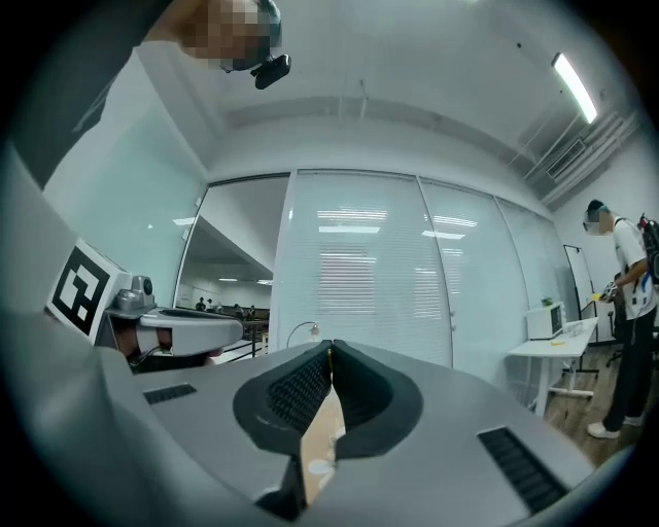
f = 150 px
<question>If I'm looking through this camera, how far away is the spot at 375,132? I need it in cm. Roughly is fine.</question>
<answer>139 cm</answer>
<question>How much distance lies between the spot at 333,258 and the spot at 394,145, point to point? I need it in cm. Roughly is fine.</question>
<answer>140 cm</answer>
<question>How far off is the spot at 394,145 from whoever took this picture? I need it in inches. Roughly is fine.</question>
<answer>52 in</answer>
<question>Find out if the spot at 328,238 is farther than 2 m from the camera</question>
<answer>no</answer>
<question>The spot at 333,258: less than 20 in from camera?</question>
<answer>no</answer>
